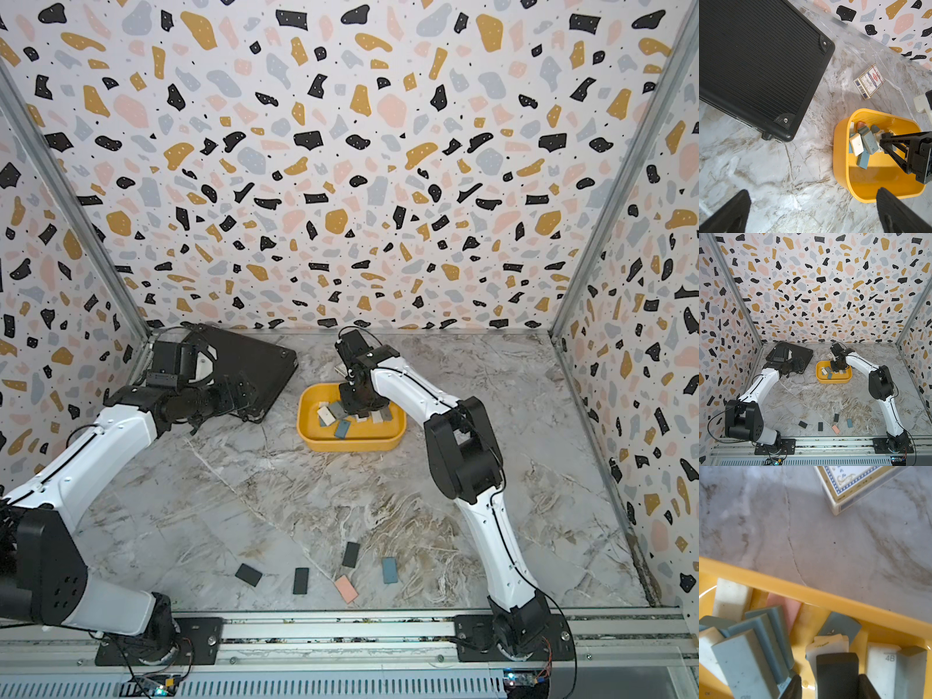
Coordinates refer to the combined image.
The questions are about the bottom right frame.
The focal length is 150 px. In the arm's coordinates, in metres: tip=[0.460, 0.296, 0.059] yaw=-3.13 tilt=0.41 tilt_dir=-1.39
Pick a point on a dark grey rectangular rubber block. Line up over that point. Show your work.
Dark grey rectangular rubber block: pixel (837, 691)
Spot straight below the gripper: (831, 683)
Offset right in the picture: about 0.004 m
Offset up in the picture: about 0.000 m
Picture right, in the arm's axes = (cos(yaw), sin(yaw)) = (cos(-3.13), sin(-3.13)) = (-1.000, -0.012)
Picture up, in the arm's axes = (-sin(yaw), cos(yaw)) = (0.012, -1.000)
Move = offset right * picture right + offset up * picture up = 0.004 * (-1.000, -0.012) + 0.000 * (0.012, -1.000) = (-0.004, 0.000) m
Target = tip + move = (0.460, 0.296) + (-0.004, 0.000) = (0.456, 0.296) m
Length of the move = sqrt((-0.004)^2 + 0.000^2) = 0.004 m
Lined up already (within 0.02 m)? 0.004 < 0.02, so yes
